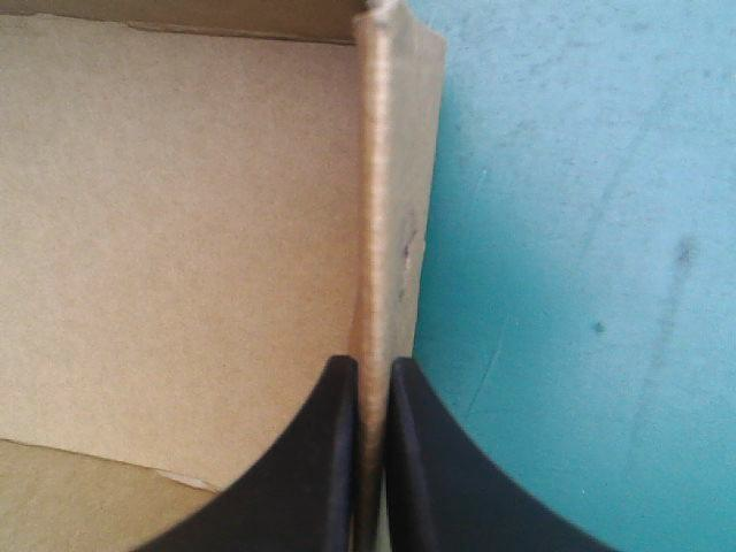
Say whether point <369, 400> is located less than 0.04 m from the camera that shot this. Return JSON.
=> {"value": false}
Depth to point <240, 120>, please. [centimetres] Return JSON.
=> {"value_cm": 20.0}
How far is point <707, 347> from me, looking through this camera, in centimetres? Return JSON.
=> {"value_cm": 19.4}
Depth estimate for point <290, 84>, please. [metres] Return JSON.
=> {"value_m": 0.194}
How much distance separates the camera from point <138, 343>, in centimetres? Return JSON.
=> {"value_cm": 22.3}
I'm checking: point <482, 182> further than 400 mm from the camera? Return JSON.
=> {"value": false}
